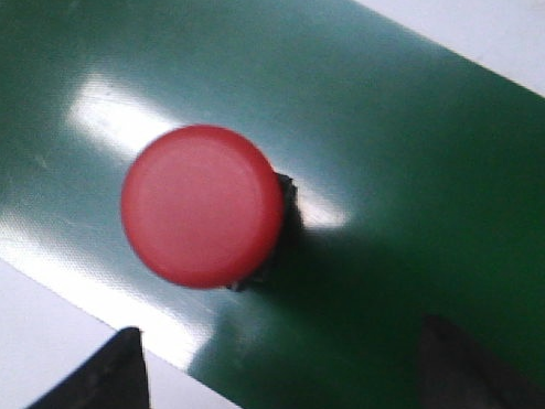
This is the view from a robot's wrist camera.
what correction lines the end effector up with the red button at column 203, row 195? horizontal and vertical Move the gripper 0.7 inches left and 1.5 inches up.
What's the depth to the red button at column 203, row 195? 4.2 inches from the camera.
